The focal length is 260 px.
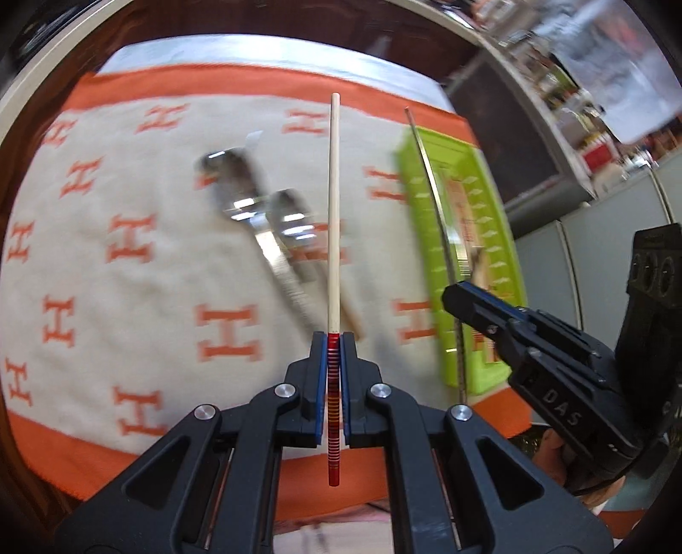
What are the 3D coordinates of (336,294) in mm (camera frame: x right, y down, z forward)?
(1, 13, 124)

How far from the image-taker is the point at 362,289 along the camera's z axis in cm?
22.4

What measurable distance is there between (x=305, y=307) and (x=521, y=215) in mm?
697

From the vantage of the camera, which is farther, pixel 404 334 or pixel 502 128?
pixel 502 128

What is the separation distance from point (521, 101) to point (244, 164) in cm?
78.8

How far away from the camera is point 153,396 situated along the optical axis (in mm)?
143

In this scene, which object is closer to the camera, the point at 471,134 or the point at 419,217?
the point at 419,217

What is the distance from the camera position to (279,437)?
0.067 metres

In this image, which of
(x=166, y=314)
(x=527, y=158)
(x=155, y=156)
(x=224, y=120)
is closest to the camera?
(x=166, y=314)

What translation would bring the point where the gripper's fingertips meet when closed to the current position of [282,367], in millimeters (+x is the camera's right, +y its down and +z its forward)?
(-38, 39, 54)

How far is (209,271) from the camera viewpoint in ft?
0.610

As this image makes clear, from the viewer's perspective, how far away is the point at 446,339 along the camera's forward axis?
23.0 centimetres

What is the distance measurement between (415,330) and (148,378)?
0.758ft

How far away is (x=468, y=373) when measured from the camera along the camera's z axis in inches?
7.93

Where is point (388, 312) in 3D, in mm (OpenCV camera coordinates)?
(48, 39, 227)

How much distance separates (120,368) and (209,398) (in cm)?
7.6

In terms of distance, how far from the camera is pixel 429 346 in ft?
0.759

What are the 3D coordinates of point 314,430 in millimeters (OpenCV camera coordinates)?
(-6, 49, 68)

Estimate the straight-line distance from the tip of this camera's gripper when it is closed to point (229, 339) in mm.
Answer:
92

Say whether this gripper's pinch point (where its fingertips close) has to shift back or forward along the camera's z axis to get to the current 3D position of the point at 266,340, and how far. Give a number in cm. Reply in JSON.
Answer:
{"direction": "forward", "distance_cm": 5.6}

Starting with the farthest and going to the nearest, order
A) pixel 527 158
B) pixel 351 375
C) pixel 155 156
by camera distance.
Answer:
pixel 527 158 > pixel 155 156 > pixel 351 375

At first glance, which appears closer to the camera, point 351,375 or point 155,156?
point 351,375

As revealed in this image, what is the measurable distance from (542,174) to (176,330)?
2.615ft

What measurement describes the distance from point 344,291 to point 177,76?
13.25 inches

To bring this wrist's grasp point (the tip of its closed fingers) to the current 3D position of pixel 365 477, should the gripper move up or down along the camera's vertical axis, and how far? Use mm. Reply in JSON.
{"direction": "down", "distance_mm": 145}

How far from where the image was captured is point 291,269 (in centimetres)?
20.8

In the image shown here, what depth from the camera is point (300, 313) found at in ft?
0.658
